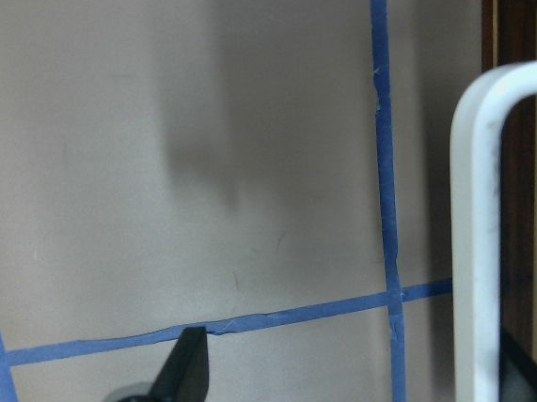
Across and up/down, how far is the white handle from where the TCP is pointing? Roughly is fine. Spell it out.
right by five centimetres and up by eight centimetres

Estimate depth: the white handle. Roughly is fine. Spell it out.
fourteen centimetres

